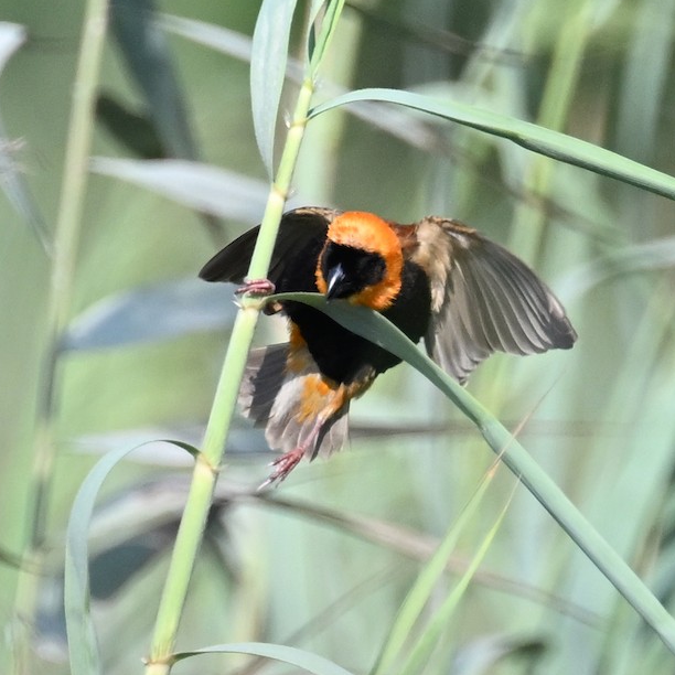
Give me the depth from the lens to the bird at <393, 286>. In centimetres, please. Looks like 58.2 centimetres.
